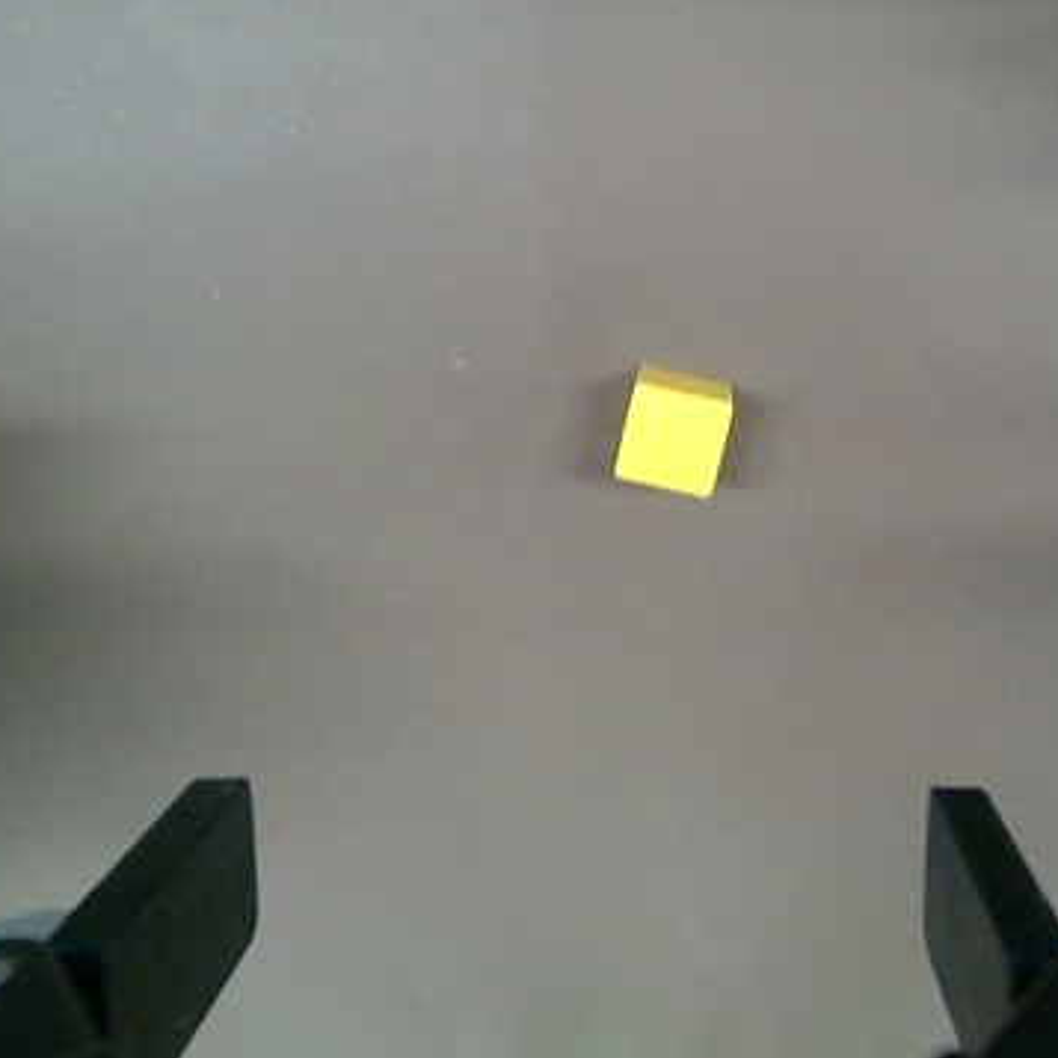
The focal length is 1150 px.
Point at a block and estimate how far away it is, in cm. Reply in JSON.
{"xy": [680, 416], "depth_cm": 56.5}
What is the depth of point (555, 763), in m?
0.66
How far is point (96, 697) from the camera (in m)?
0.66
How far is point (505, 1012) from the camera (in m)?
0.70
